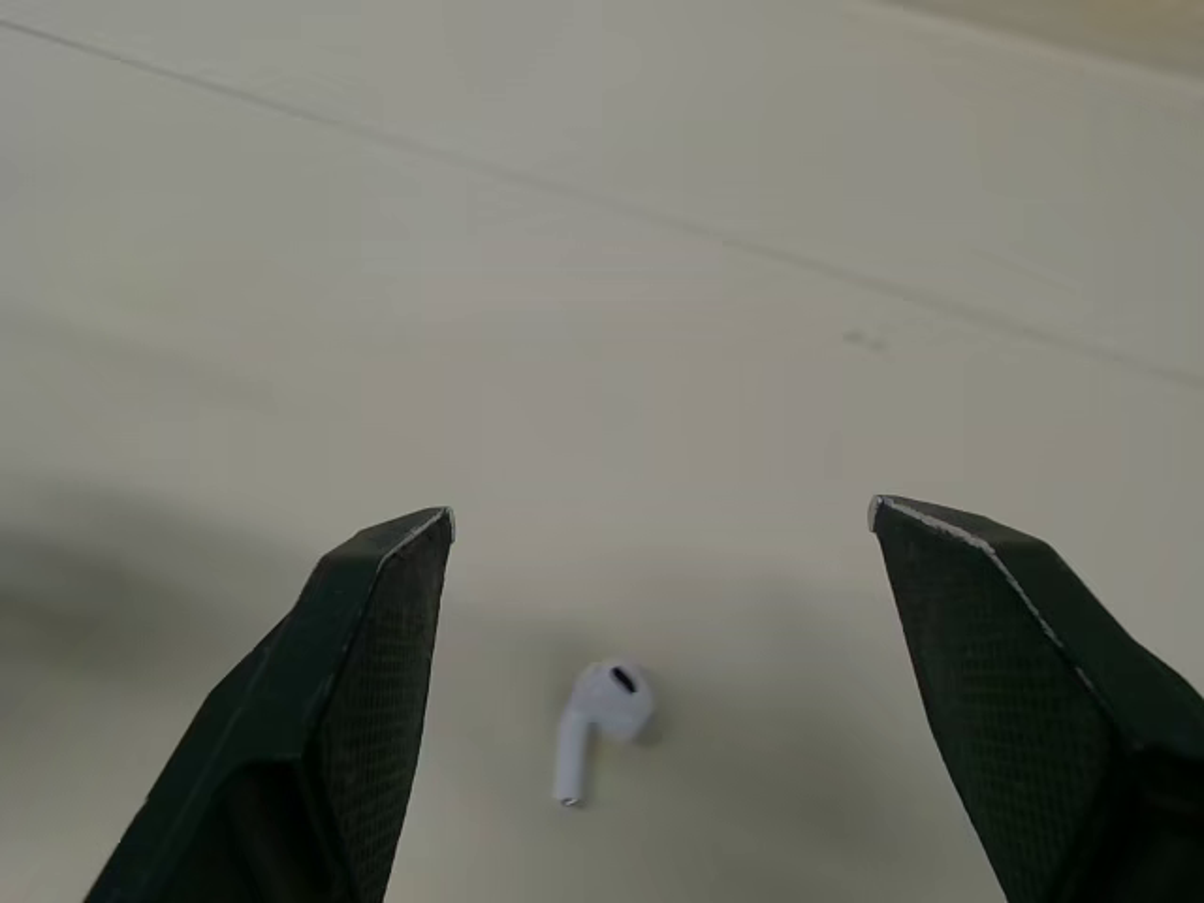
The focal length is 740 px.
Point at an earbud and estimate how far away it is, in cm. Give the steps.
Pixel: (612, 697)
Edges: (555, 770), (638, 670)
Apparent size = sqrt((638 - 555)^2 + (770 - 670)^2) = 130 px
Real size ≈ 2.4 cm
Distance = focal length * real size / apparent size = 740 * 2.4 / 130 = 13.7 cm
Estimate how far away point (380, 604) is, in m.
0.073
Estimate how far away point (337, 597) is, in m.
0.070
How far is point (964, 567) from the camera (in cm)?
7.7
